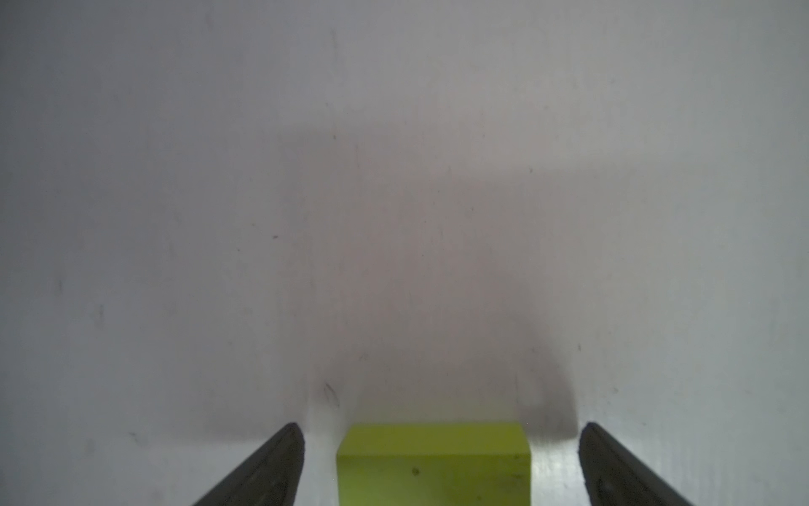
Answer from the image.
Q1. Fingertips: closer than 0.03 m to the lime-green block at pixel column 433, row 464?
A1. Yes

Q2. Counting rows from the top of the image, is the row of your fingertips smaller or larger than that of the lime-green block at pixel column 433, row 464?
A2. Smaller

